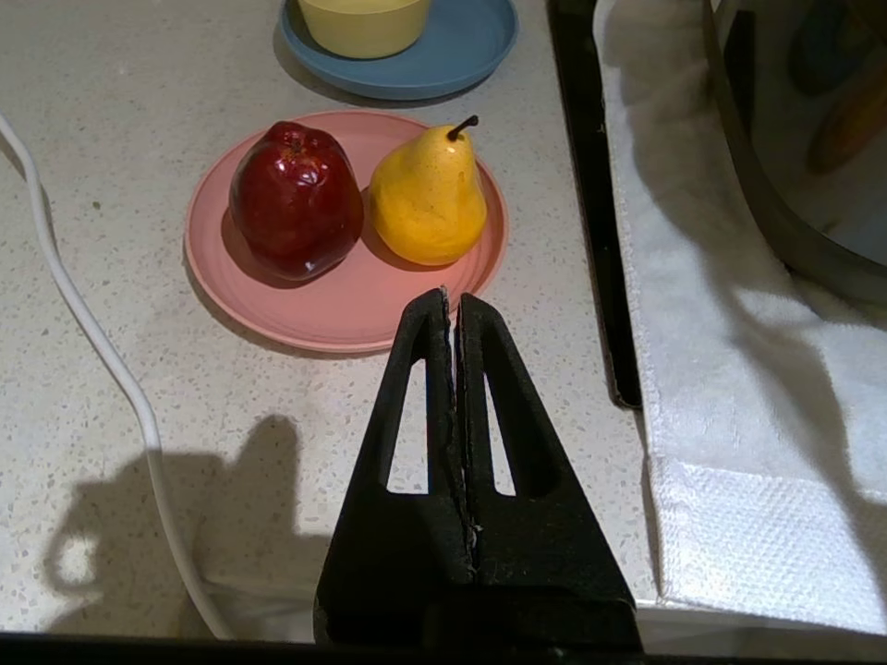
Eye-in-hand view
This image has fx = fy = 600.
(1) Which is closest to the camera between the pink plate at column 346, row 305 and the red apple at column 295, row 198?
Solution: the red apple
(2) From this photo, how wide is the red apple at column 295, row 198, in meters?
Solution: roughly 0.066 metres
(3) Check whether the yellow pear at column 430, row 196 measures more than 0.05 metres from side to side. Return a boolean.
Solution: true
